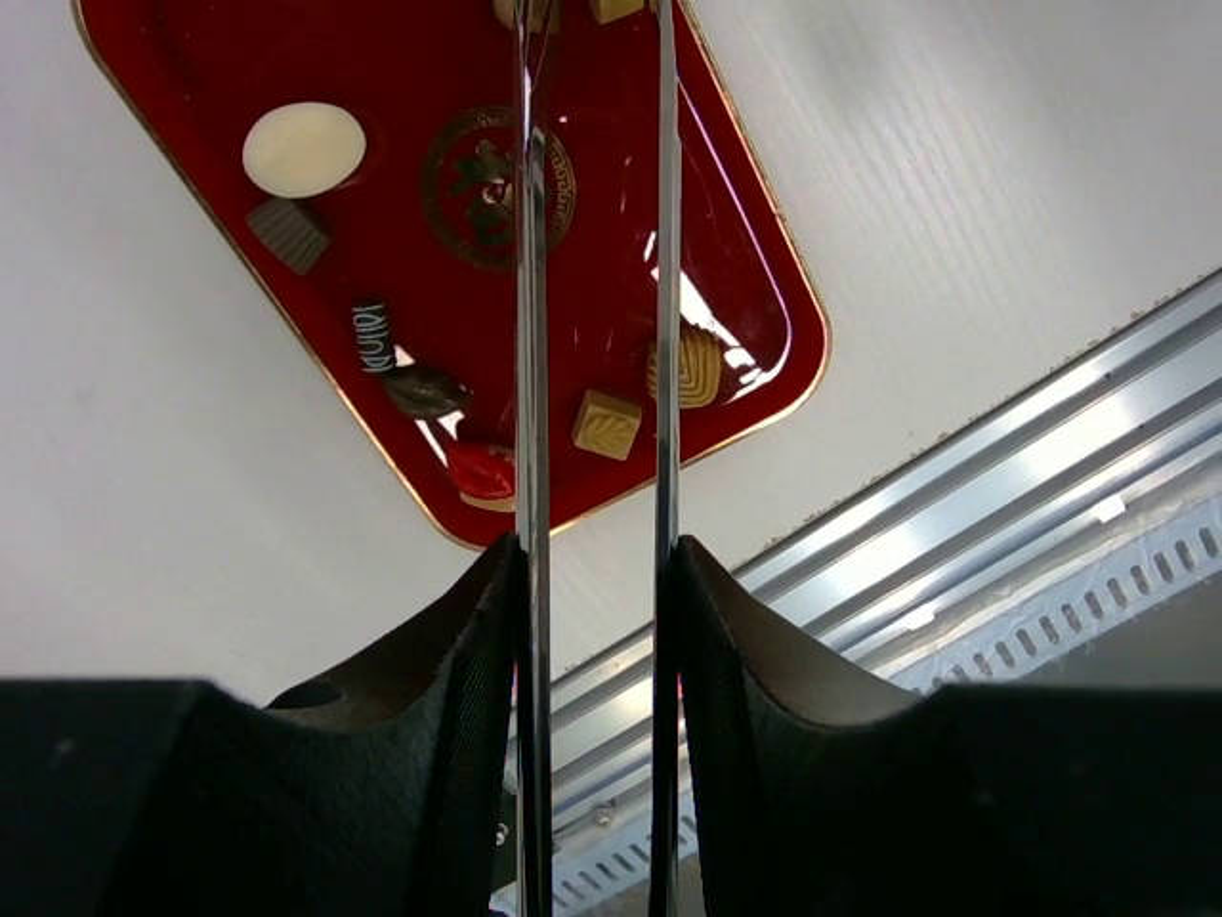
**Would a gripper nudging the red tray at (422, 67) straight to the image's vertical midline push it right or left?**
Right

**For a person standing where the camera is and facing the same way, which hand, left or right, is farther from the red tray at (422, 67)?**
Right

